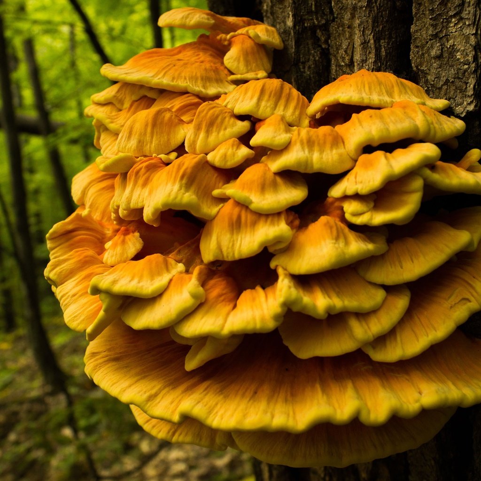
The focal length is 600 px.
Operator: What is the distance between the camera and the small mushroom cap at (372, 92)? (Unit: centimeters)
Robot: 53.7 centimeters or so.
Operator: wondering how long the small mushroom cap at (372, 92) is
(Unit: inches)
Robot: About 4.7 inches.
